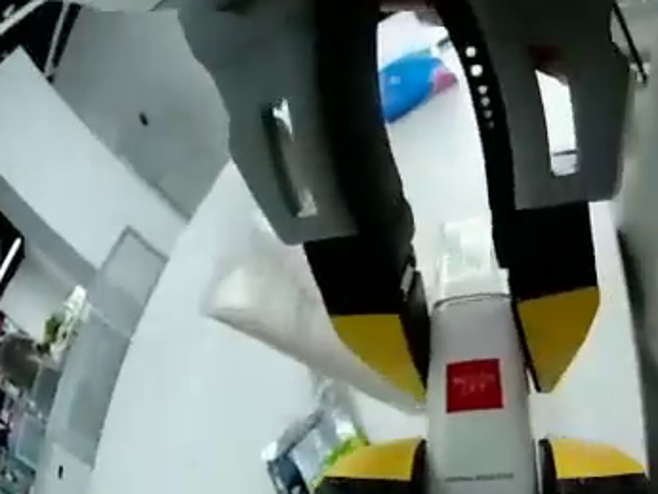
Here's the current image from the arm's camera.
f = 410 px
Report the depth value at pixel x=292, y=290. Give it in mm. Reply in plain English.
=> 192 millimeters from the camera.
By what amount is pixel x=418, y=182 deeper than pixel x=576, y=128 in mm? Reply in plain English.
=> Roughly 396 millimeters.
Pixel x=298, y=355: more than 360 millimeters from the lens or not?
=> nope
